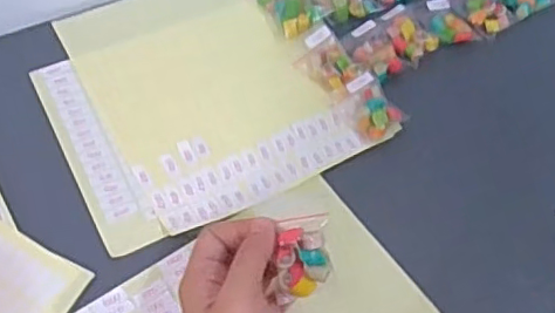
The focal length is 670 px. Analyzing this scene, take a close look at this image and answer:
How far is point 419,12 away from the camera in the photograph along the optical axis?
0.513 meters

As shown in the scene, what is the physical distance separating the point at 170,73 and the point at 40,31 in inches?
4.05

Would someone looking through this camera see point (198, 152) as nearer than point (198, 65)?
Yes

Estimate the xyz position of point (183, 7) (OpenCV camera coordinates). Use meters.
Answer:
(-0.072, -0.115, 0.533)

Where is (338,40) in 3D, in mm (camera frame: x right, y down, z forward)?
(47, -86, 501)

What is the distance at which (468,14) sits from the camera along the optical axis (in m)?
0.514

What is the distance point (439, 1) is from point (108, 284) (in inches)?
12.76

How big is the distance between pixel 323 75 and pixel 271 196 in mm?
103

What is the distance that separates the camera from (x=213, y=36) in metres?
0.513

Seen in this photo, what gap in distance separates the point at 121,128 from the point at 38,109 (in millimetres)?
60

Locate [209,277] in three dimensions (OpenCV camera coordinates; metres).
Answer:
(-0.033, 0.060, 0.332)

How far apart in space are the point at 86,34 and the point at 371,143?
22.8 cm

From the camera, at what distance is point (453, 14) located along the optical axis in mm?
511

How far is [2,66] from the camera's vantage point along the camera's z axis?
0.497m

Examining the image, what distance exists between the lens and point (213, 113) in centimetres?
47.2

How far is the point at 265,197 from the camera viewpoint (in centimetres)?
43.0

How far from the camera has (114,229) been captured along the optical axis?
0.421 m

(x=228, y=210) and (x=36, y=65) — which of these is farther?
(x=36, y=65)

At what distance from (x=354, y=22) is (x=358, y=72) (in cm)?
5.5

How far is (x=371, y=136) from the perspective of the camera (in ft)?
1.482
